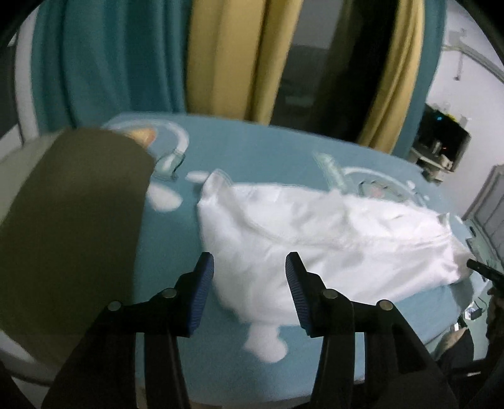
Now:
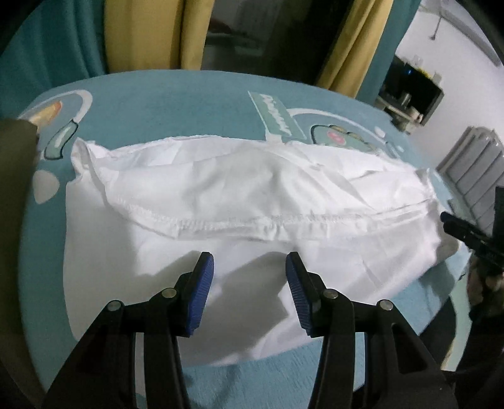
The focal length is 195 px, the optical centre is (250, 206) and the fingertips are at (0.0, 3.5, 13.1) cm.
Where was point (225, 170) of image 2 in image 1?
[315, 211]
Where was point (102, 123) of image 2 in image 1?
[206, 160]
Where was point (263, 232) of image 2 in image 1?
[342, 245]
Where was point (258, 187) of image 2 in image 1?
[336, 221]
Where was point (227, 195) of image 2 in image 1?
[319, 225]
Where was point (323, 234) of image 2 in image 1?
[372, 249]
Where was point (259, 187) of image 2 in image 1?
[337, 222]
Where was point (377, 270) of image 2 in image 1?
[401, 274]
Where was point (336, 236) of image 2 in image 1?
[379, 251]
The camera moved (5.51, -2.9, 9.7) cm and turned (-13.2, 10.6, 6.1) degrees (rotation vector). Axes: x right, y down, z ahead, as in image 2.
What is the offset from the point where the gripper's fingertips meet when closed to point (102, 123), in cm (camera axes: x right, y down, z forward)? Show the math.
Match in image 1: (206, 160)
Lens distortion: too large to triangulate
Estimated depth ≈ 19.2 cm
Right of the camera ≈ -20.3 cm
Down from the camera ≈ -11.3 cm
Offset = (right, down, depth) − fingertips = (-20.3, -11.3, 19.2) − (0.0, 3.5, 13.1) = (-20.3, -14.8, 6.1) cm
Would closing now pinch that exact spot? no
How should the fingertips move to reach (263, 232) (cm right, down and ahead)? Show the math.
Match in image 1: (342, 245)
Lens distortion: too large to triangulate
Estimated depth ≈ 14.7 cm
Right of the camera = (x − centre x) × depth / focal length = (263 − 250) × 14.7 / 195 = 1.0 cm
Down from the camera = (y − centre y) × depth / focal length = (232 − 206) × 14.7 / 195 = 2.0 cm
Offset = (right, down, depth) − fingertips = (1.0, 2.0, 14.7) − (0.0, 3.5, 13.1) = (1.0, -1.5, 1.6) cm
Would closing now pinch that exact spot? no
